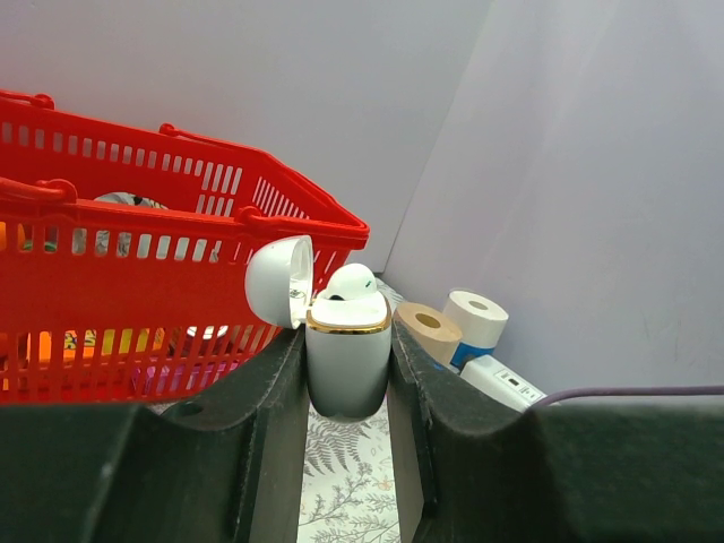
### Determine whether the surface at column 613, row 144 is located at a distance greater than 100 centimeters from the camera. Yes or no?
No

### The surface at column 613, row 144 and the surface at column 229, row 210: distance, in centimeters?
It comes to 64 centimeters.

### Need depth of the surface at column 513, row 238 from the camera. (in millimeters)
Maybe 858 millimeters.

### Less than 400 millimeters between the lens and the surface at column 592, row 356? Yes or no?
No

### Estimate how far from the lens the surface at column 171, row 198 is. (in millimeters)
Its depth is about 638 millimeters.

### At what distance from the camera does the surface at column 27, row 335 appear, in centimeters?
Somewhere near 37 centimeters.

